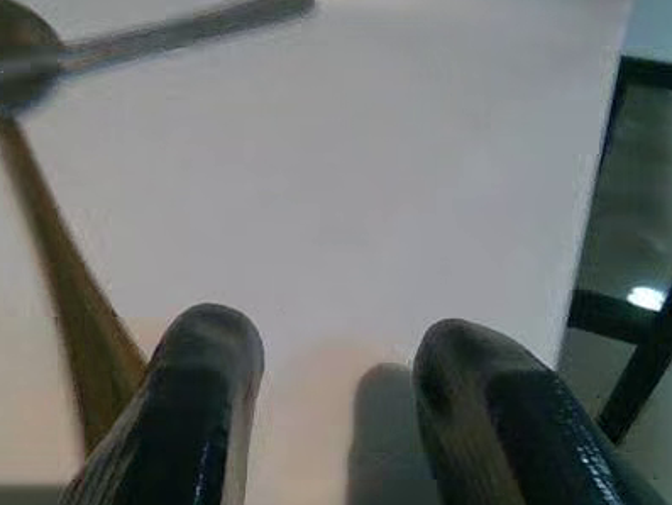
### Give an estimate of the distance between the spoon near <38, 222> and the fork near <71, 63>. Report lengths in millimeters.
Close to 68 mm.

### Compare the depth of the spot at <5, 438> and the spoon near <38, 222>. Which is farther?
The spoon near <38, 222>, it's more distant.

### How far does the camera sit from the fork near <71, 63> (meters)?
It's about 0.192 m away.

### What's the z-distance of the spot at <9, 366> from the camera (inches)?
4.6 in from the camera.

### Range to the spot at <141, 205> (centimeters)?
15.1 cm, roughly.

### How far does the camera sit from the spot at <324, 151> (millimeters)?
I'd say 169 mm.

